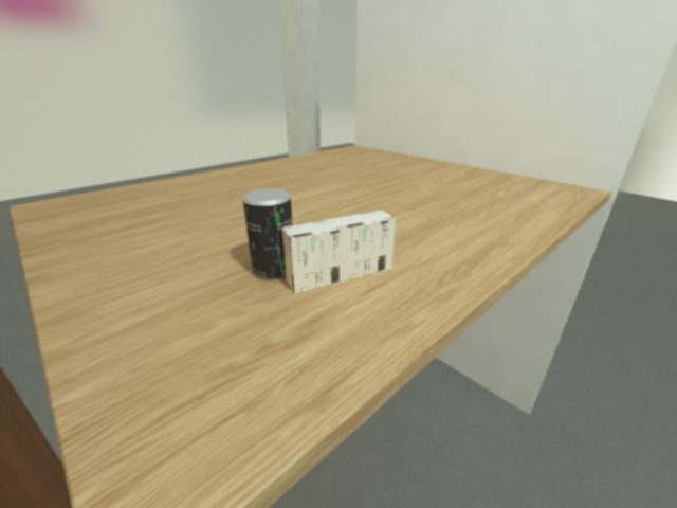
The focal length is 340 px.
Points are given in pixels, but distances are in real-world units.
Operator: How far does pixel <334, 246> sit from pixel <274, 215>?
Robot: Approx. 91 mm
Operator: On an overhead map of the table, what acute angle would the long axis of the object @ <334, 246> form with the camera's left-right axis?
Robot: Approx. 25 degrees
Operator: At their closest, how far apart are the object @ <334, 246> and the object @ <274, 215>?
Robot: Approx. 5 mm
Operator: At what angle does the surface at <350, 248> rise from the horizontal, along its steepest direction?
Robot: Approx. 90 degrees
